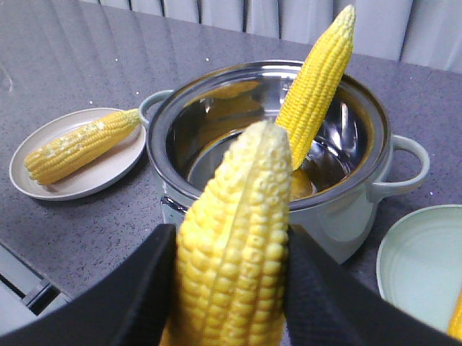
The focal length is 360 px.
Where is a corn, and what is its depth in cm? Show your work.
Pixel: (60, 158)
Edge pixels: (76, 130), (93, 160)
Span in the image = √((93 - 76)² + (160 - 130)²) = 34 px
Actual span ≈ 4.9 cm
Depth = focal length · actual span / span in the image = 360 · 4.9 / 34 = 51.9 cm
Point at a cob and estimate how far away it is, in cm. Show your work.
Pixel: (310, 95)
Edge pixels: (297, 75), (334, 92)
Span in the image = √((334 - 297)² + (92 - 75)²) = 41 px
Actual span ≈ 4.3 cm
Depth = focal length · actual span / span in the image = 360 · 4.3 / 41 = 37.8 cm
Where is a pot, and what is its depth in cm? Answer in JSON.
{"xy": [199, 117], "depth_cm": 42.5}
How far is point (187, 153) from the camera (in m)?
0.42
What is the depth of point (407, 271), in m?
0.36
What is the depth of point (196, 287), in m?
0.10
